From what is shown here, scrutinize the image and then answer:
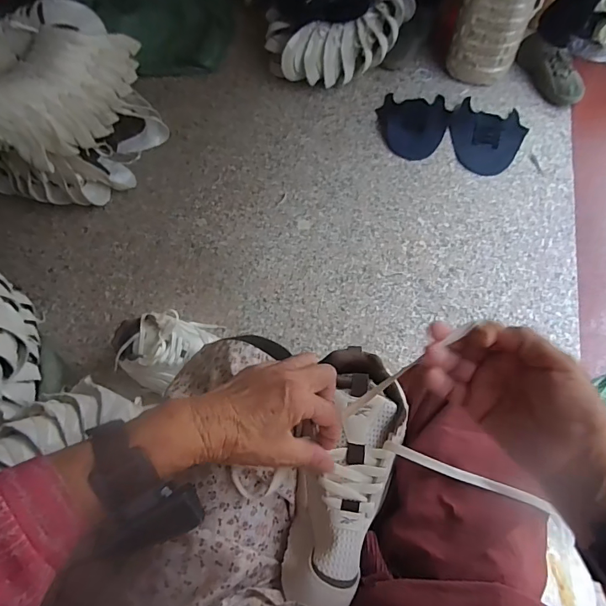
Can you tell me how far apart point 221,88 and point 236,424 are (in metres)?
1.267

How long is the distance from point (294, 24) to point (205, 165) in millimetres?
528

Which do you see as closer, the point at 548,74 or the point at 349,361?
the point at 349,361

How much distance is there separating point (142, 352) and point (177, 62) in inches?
41.63

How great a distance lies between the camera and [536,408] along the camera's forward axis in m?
0.294

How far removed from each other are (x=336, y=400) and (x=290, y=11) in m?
1.299

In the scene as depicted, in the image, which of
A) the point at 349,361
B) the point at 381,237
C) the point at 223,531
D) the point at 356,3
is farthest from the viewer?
the point at 356,3

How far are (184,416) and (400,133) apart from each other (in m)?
1.120

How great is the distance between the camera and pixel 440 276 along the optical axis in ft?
3.174

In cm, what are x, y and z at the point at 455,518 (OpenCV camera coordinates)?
(13.0, 18.4, 35.3)

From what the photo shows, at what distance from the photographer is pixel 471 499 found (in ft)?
1.182

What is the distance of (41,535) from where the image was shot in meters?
0.243

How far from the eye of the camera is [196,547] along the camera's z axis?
329mm

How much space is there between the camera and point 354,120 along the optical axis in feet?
4.048

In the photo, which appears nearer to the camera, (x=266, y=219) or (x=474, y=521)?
(x=474, y=521)

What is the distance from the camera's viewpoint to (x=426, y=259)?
0.992m

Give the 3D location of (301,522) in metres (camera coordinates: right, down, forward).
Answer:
(-0.002, 0.206, 0.384)

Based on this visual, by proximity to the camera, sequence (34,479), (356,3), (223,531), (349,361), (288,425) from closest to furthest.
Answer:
(34,479), (288,425), (223,531), (349,361), (356,3)

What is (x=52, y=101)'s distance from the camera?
3.118 feet

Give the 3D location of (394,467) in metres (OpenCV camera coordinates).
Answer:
(0.084, 0.152, 0.381)

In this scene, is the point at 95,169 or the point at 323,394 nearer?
the point at 323,394

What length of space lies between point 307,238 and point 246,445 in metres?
0.773

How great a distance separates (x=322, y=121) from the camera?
4.032 ft
